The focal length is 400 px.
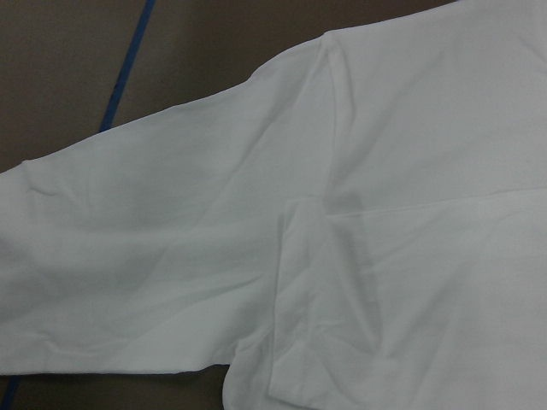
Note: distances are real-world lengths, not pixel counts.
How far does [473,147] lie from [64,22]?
1.248 feet

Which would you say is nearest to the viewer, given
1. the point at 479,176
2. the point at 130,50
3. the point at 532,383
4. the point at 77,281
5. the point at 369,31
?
the point at 532,383

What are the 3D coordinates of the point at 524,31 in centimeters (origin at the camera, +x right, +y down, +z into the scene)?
(18.9, -13.1, 29.7)

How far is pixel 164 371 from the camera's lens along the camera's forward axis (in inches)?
10.47

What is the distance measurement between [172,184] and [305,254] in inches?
4.65

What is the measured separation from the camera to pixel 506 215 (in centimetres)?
26.1

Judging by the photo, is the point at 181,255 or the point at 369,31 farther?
the point at 369,31

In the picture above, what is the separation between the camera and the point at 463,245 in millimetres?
259

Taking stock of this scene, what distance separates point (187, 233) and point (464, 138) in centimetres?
21.1

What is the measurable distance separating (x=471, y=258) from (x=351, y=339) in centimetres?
9.4

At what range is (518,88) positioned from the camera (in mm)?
285

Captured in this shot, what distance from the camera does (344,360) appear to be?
0.819ft

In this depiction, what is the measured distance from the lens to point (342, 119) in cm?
30.0

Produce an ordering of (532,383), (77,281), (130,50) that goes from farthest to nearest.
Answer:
(130,50) > (77,281) > (532,383)

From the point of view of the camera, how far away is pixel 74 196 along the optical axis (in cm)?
31.8

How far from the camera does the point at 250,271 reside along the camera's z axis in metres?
0.277

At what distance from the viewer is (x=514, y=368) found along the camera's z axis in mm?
233

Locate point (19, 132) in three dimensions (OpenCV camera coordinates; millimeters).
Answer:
(-225, -63, 348)

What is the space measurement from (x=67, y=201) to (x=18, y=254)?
0.056 metres

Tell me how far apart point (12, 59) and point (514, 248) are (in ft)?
1.490

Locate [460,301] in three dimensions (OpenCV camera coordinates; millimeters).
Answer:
(117, 61, 249)

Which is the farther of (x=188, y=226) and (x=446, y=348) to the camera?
(x=188, y=226)

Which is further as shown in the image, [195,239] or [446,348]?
[195,239]
